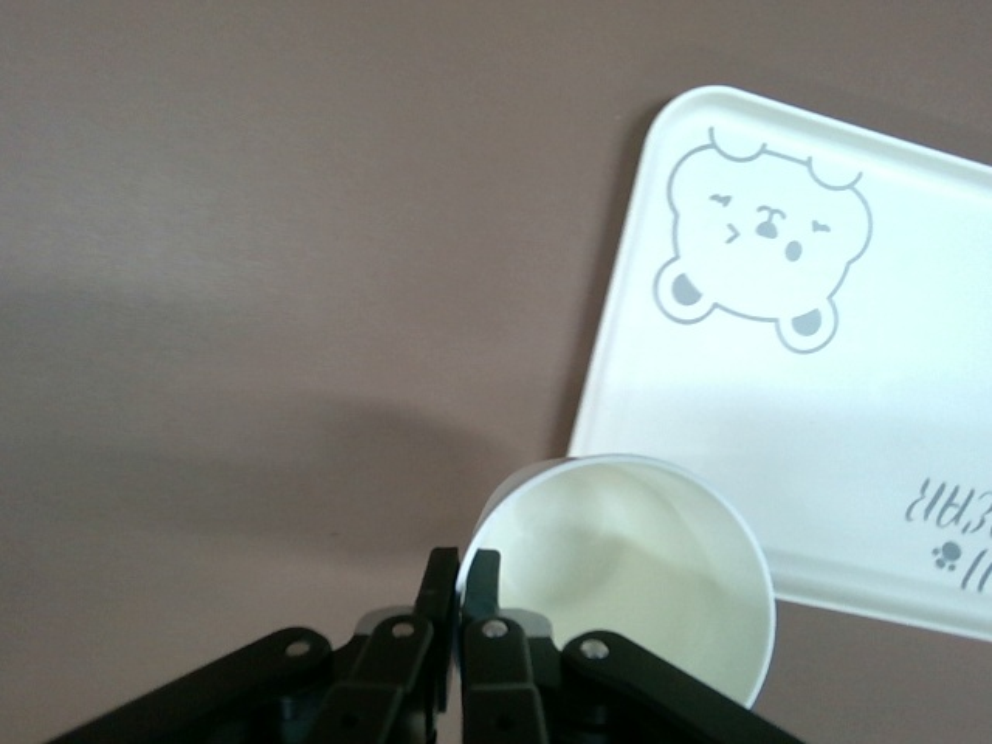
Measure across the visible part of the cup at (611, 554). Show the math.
Physical size ~ 8.3 cm
Opposite edges: (483, 514), (774, 605)
Size in the image = sqrt((774 - 483)**2 + (605 - 514)**2) = 305 px
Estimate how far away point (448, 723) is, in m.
0.279
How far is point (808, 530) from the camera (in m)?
0.294
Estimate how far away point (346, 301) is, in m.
0.266
